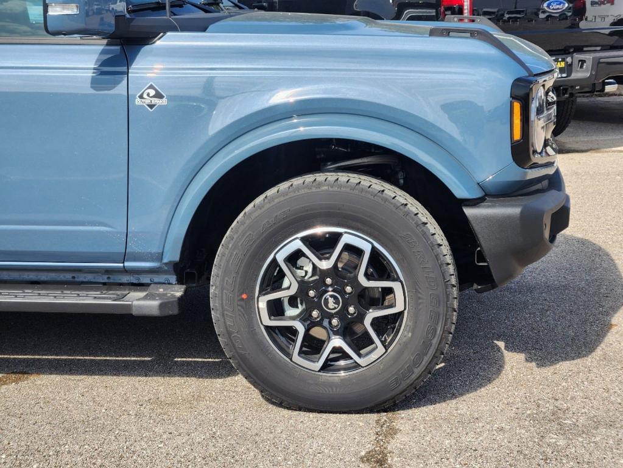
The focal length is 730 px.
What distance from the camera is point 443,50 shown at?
9.19ft

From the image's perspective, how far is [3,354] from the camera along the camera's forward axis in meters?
3.58

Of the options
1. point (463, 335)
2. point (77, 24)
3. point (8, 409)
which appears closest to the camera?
point (77, 24)

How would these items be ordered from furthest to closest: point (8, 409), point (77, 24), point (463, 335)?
point (463, 335)
point (8, 409)
point (77, 24)

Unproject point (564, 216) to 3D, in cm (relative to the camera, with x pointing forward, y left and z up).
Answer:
(312, -107, 7)

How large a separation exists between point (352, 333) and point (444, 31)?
4.15ft

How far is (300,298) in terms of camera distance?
2887 millimetres

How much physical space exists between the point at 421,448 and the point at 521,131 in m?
1.24

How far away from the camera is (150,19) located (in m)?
2.89

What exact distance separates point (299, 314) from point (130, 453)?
812mm

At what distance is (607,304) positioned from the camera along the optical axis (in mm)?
4039

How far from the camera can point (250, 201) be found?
11.2 ft

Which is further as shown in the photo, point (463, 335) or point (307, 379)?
point (463, 335)

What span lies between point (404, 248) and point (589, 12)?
609cm

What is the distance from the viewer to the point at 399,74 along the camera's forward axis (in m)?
2.76

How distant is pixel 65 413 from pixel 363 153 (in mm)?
1644

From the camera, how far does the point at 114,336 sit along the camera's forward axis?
3795 millimetres

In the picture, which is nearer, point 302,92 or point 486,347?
point 302,92

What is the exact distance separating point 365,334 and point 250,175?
87 cm

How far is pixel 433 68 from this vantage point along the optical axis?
9.09 feet

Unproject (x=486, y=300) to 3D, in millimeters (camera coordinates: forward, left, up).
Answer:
(4195, -998, -381)

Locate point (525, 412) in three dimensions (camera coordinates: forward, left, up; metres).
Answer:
(2.93, -0.85, -0.71)

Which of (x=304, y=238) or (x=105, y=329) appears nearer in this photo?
(x=304, y=238)
